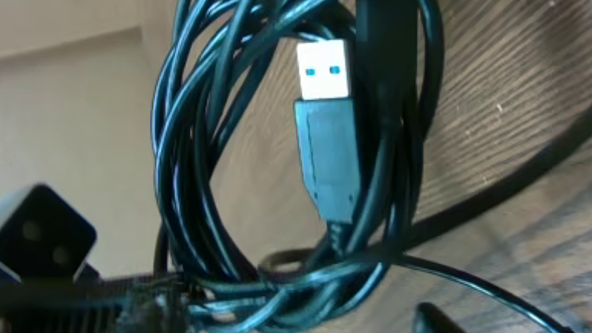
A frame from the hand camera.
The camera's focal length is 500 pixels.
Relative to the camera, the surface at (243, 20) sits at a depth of 129mm.
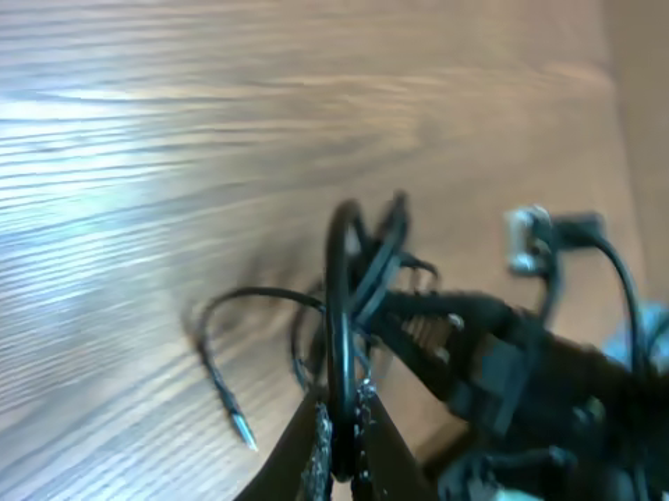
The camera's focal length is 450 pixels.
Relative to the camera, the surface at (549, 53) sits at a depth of 625mm.
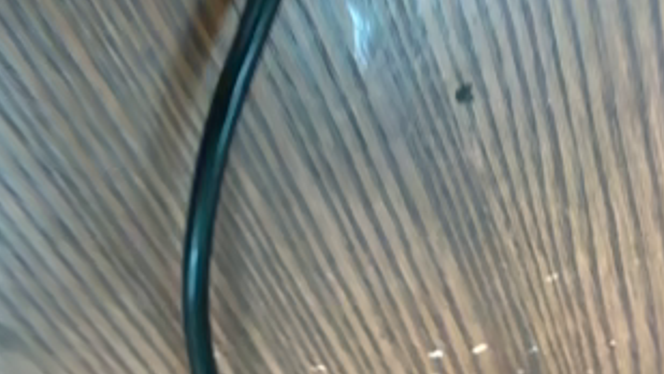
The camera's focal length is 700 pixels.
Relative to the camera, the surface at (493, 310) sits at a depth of 158mm.
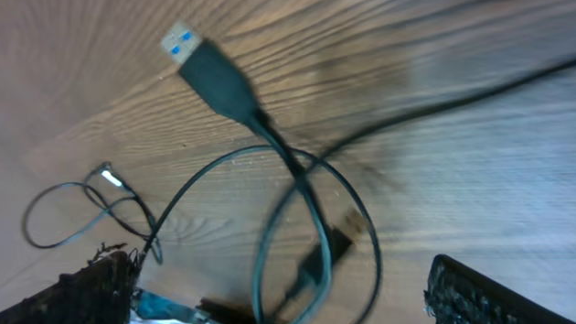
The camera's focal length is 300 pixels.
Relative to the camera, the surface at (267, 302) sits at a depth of 401mm.
